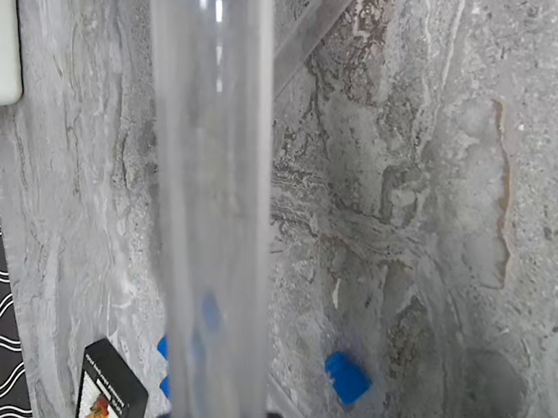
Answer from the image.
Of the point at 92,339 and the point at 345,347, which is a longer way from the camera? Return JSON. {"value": "point at 92,339"}
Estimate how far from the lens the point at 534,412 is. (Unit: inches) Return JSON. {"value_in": 8.0}
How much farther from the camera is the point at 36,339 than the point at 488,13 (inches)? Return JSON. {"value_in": 13.4}
